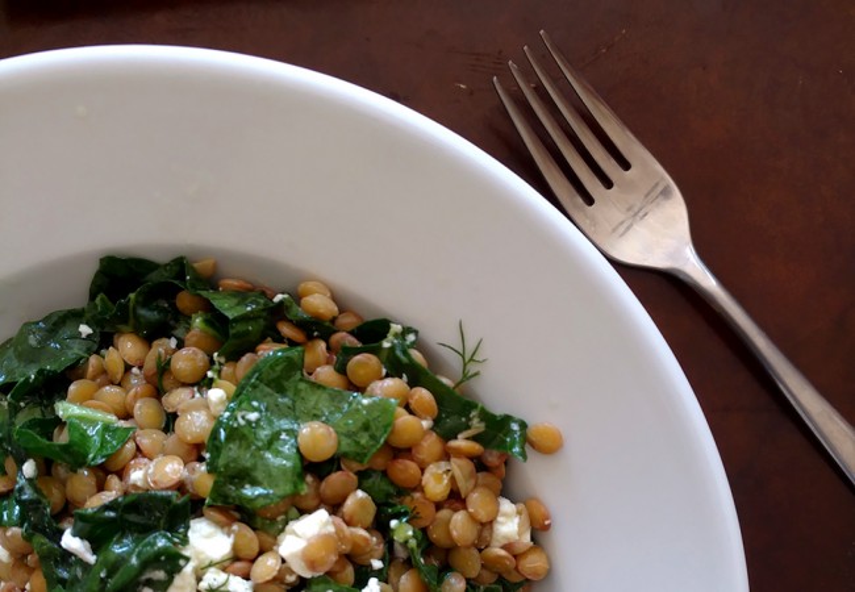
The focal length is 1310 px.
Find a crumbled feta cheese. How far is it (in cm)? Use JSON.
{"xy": [301, 538], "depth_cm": 27.1}
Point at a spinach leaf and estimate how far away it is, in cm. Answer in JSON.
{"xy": [276, 425], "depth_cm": 27.9}
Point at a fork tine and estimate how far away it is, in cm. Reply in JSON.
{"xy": [545, 161], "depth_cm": 30.8}
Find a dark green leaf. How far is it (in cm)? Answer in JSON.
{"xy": [443, 395], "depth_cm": 28.8}
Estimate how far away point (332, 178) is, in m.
0.281
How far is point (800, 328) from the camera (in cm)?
31.3
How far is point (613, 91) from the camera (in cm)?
31.7
